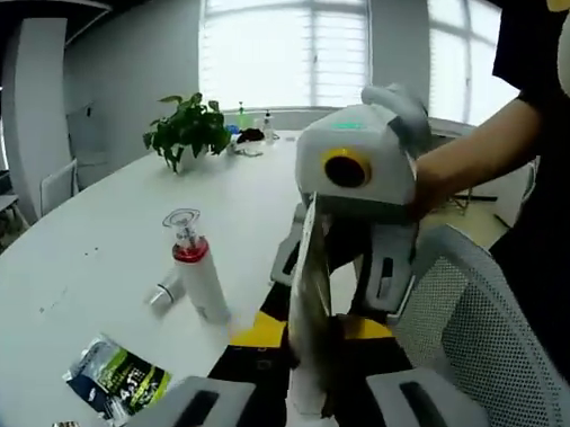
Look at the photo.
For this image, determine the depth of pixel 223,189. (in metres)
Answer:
0.757 metres.
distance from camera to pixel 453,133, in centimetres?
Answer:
202.2 centimetres.
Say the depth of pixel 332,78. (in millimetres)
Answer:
2071 millimetres.
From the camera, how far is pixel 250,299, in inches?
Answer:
13.8 inches.
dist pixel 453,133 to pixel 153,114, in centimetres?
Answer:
338.9 centimetres.
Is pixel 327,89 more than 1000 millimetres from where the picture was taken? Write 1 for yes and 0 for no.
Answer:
1
